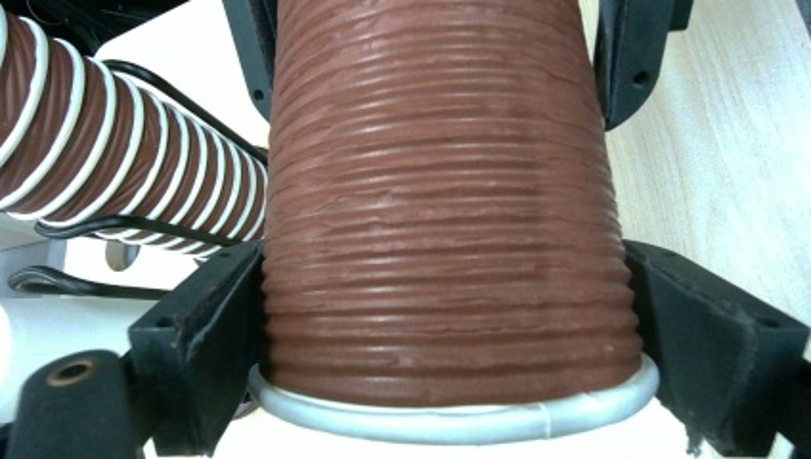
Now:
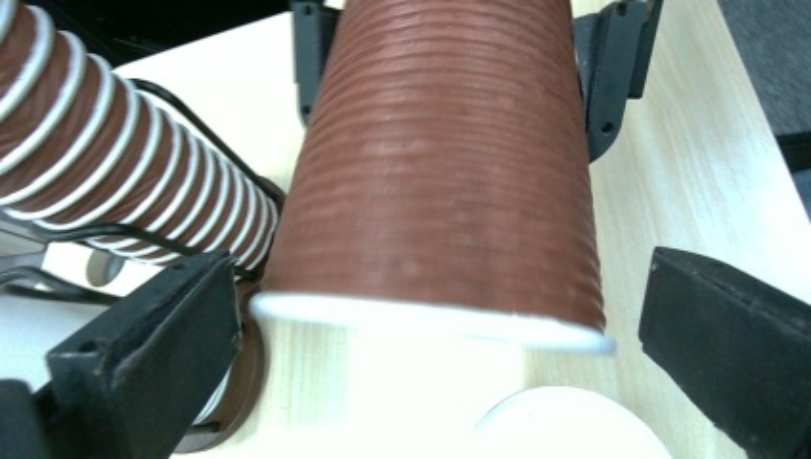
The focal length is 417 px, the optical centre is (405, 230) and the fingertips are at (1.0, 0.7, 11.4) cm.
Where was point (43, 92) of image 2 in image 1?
[11, 89]
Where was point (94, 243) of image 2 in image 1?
[101, 235]
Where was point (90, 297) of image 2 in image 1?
[103, 291]
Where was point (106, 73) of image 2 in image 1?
[75, 59]
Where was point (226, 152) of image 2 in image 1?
[218, 127]
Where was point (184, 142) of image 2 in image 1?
[172, 123]
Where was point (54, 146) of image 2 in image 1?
[35, 144]
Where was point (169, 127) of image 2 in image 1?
[153, 109]
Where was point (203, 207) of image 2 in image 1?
[202, 188]
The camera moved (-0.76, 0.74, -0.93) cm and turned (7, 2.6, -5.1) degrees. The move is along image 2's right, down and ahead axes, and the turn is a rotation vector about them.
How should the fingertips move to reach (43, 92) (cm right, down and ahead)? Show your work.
Same point in image 1: (11, 89)
Lens distortion: small
Corrected for the turn = (11, 89) rotated by (-7, -2.6, 5.1) degrees = (2, 104)
Parallax in x = 2 − 43 = -41 px
Pixels from centre = 2 − 405 = -403 px
Depth = (focal length × move right − pixels from centre × move ahead) / parallax = (417 × (-0.76) − (-403) × (-0.93)) / (-41) = (-316.92 − 374.79) / (-41) = -691.71 / (-41) = 16.9 cm
Right of the camera ≈ -14.9 cm
Down from the camera ≈ -5.6 cm
From the fingertips = (right, down, depth) − fingertips = (-14.9, -5.6, 16.9) − (1.0, 0.7, 11.4) = (-15.9, -6.3, 5.5) cm
Would closing now pinch that exact spot? no
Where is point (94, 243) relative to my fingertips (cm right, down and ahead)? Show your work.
Same point in image 1: (101, 235)
Lens distortion: small
Corrected for the turn = (101, 235) rotated by (-7, -2.6, 5.1) degrees = (68, 258)
Parallax in x = 68 − 94 = -26 px
Pixels from centre = 68 − 405 = -337 px
Depth = (focal length × move right − pixels from centre × move ahead) / parallax = (417 × (-0.76) − (-337) × (-0.93)) / (-26) = (-316.92 − 313.41) / (-26) = -630.33 / (-26) = 24.2 cm
Right of the camera ≈ -18.3 cm
Down from the camera ≈ 0.8 cm
From the fingertips = (right, down, depth) − fingertips = (-18.3, 0.8, 24.2) − (1.0, 0.7, 11.4) = (-19.3, 0.1, 12.8) cm
Would closing now pinch that exact spot? no
